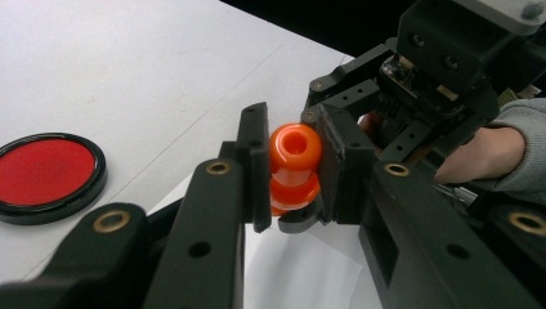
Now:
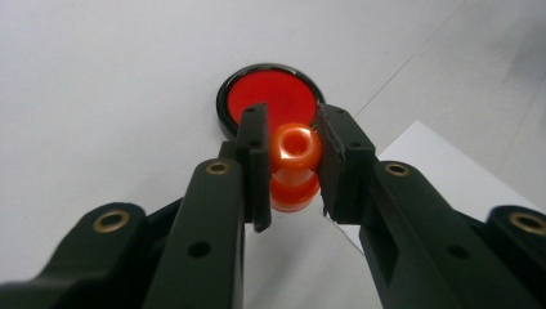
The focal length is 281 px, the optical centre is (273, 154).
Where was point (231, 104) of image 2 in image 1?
out of view
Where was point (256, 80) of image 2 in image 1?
[31, 150]
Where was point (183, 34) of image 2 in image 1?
out of view
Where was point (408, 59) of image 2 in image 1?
[203, 115]
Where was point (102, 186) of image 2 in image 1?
out of view
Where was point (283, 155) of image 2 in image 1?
moved
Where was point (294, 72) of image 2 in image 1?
[76, 139]
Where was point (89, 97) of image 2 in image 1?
out of view
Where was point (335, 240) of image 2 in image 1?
hidden
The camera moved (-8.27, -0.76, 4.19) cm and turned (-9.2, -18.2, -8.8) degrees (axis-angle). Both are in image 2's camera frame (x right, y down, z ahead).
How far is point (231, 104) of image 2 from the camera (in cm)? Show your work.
Same point in image 1: out of view, so can't triangulate
Depth by eye ≈ 17.0 cm
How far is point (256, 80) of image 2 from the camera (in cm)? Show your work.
Same point in image 1: (31, 150)
Lens distortion: small
With the camera's turn undone = (31, 150) rotated by (9.2, 18.2, 8.8) degrees = (159, 84)
Disparity in x = 159 - 256 = -97 px
Pixels from centre = 159 - 273 = -114 px
Depth = (focal length × move right - pixels from centre × move ahead) / disparity = (281 × (-8.27) - (-114) × 4.19) / (-97) = (-2323.87 - (-477.66)) / (-97) = -1846.21 / (-97) = 19.0 cm
